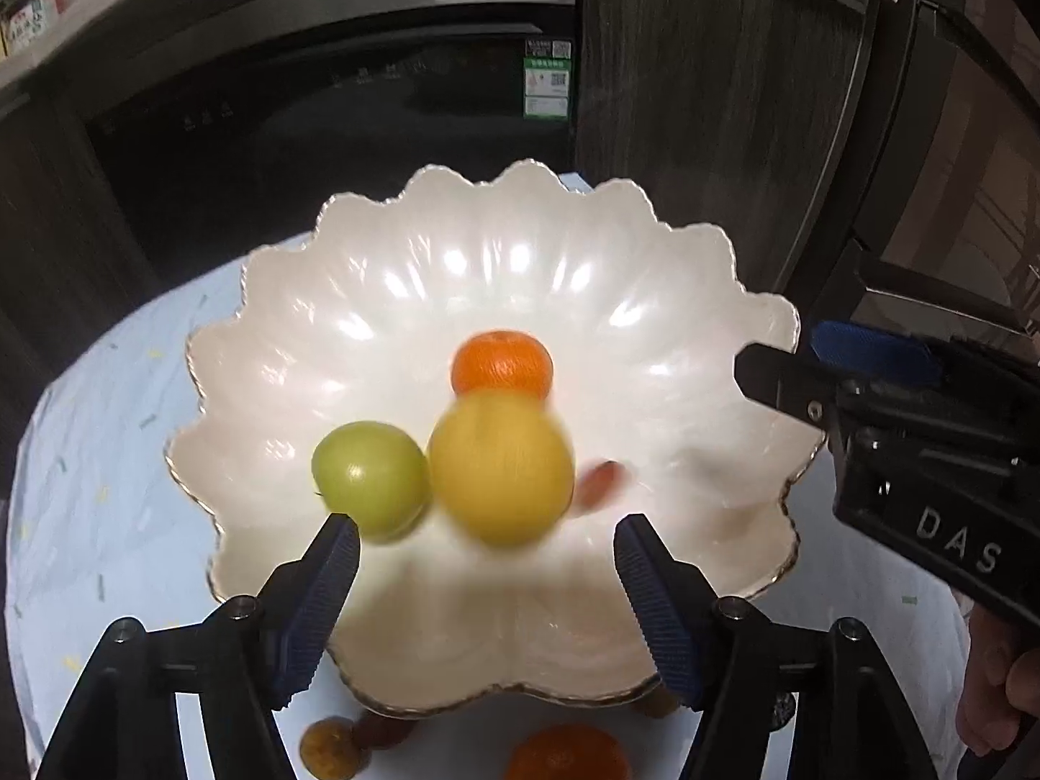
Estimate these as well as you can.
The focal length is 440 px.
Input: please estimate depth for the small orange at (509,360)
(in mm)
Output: 191mm
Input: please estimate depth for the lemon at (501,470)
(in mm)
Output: 147mm
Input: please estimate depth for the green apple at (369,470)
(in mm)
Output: 155mm
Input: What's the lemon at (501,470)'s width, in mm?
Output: 56mm
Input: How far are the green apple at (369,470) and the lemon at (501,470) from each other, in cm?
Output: 4.8cm
